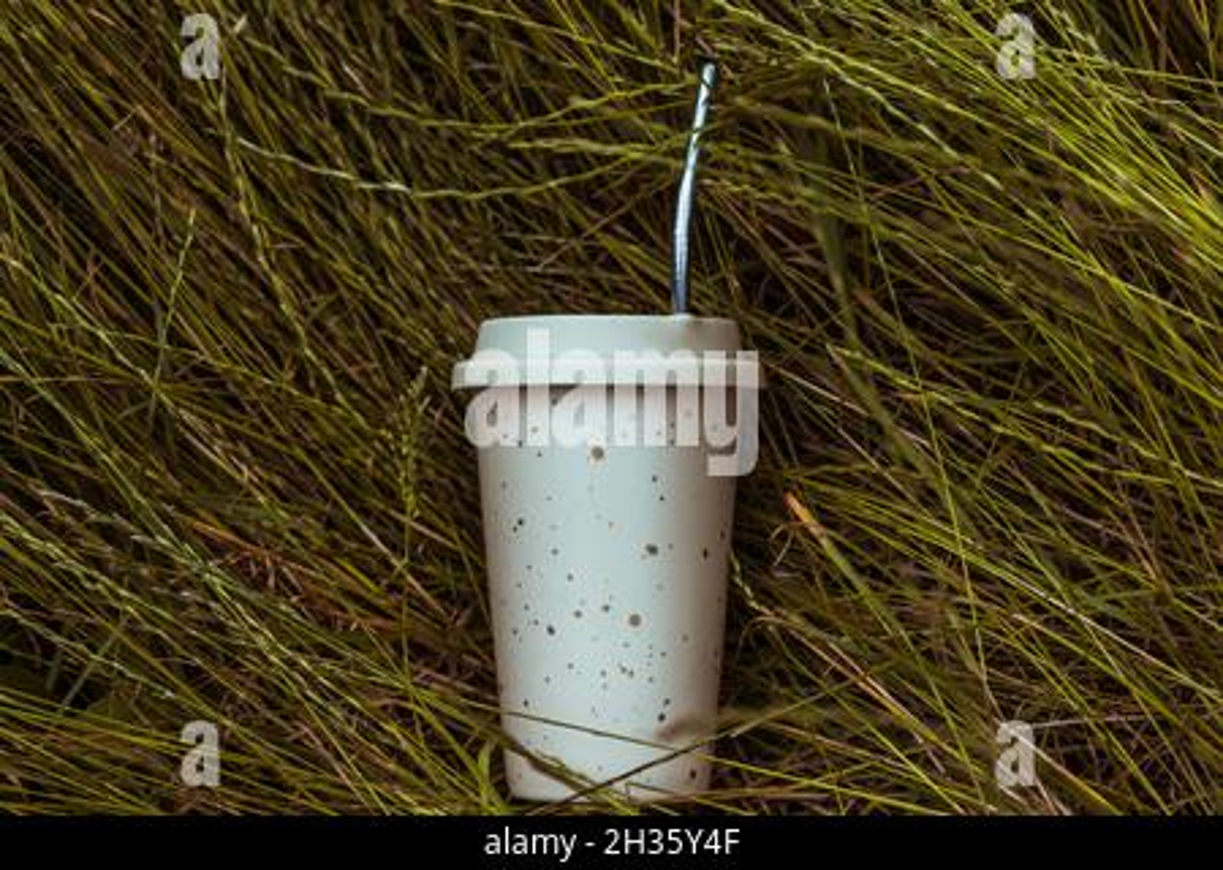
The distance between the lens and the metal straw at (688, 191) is 89.5 cm.
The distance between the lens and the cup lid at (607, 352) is 86.9 cm.
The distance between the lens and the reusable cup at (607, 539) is 87.9 cm.
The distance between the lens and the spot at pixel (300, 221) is 95.5 cm.
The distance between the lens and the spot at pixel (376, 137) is 97.3 cm.
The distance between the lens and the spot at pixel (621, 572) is 87.9 cm.
